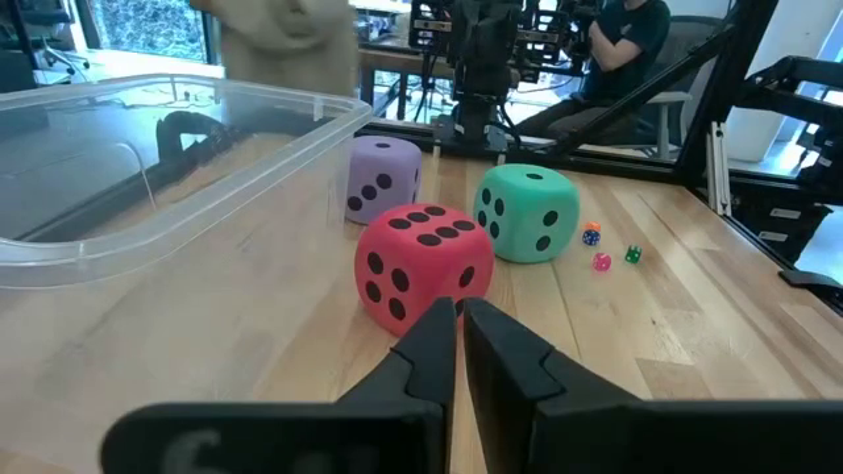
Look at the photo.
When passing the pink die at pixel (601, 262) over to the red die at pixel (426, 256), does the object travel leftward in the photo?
yes
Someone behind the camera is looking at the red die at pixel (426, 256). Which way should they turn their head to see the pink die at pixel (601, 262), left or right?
right
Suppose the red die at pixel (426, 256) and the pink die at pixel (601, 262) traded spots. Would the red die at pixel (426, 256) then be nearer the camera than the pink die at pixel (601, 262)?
no
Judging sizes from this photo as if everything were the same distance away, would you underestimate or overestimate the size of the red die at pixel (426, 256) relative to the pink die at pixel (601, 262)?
overestimate
